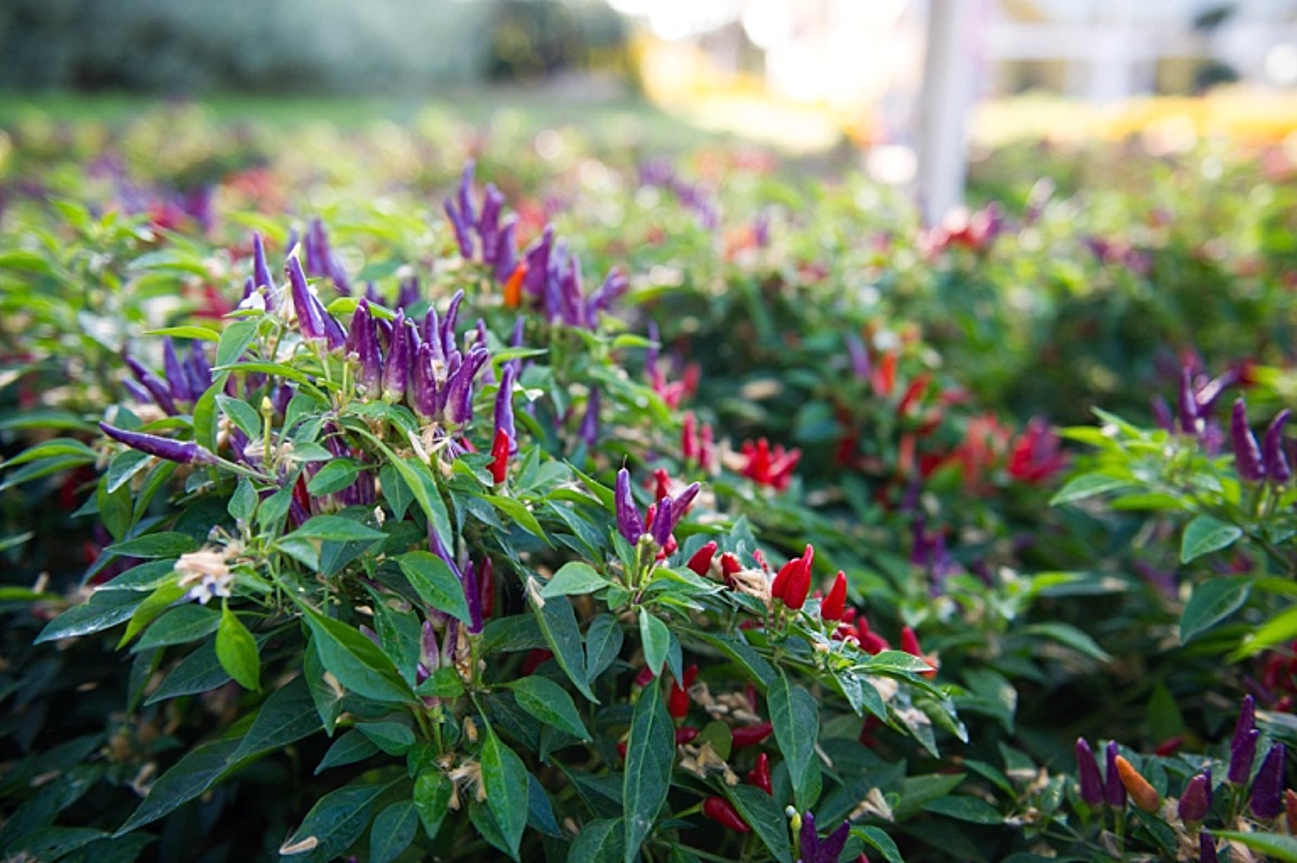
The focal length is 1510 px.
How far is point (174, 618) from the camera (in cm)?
44.0
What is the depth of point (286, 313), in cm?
48.3
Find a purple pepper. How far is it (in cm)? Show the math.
Location: (161, 446)
Endpoints: (100, 429), (218, 461)
Size in the image = √((218 − 100)² + (461 − 429)²) = 122 px
Actual size ≈ 3.8 cm
Depth = focal length × actual size ÷ size in the image = 1510 × 3.8 ÷ 122 = 47.0 cm
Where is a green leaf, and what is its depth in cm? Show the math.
Location: (797, 738)
Endpoints: (782, 674), (811, 808)
Size in the image = √((811 − 782)² + (808 − 674)²) = 137 px
Actual size ≈ 4.2 cm
Depth = focal length × actual size ÷ size in the image = 1510 × 4.2 ÷ 137 = 46.3 cm
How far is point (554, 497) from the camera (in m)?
0.488
